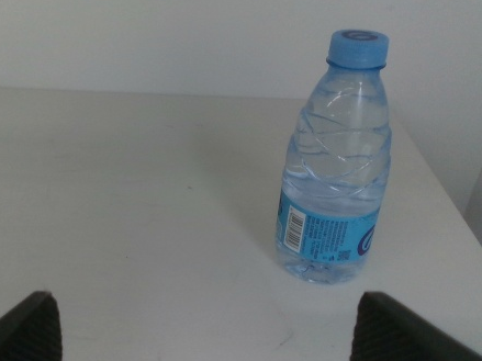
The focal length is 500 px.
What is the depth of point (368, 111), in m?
0.286
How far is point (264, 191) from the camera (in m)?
0.446
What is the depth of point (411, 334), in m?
0.093
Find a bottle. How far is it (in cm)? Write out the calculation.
Location: (338, 154)
Edge pixels: (317, 281), (360, 30)
Apparent size = √((360 − 317)² + (281 − 30)²) = 255 px
Physical size ≈ 16.2 cm
Distance = focal length × physical size ÷ apparent size = 500 × 16.2 ÷ 255 = 31.8 cm
